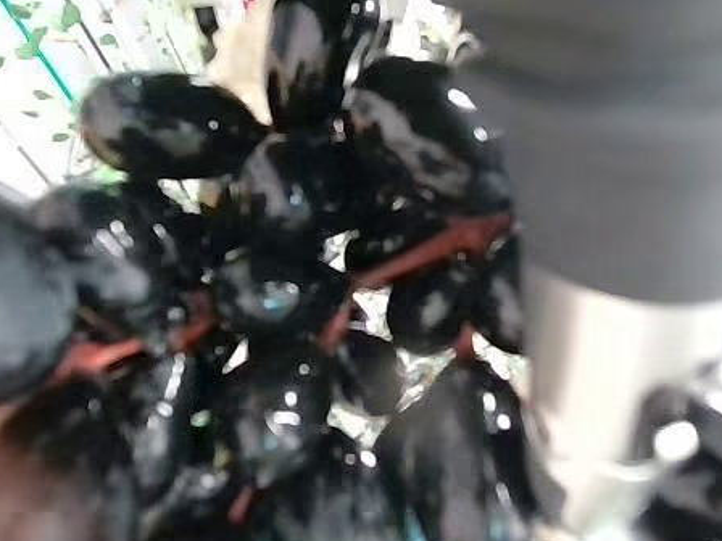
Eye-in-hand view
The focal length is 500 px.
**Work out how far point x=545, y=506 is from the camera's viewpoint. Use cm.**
Maybe 7.3 centimeters.

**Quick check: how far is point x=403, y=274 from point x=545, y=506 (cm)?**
Around 4.8 centimeters.

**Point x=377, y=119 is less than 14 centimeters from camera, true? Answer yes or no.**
yes

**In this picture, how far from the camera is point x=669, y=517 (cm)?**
Approximately 7.6 centimeters.

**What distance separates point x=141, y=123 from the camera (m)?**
About 0.094 meters from the camera.

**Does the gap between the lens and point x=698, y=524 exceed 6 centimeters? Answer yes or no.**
yes

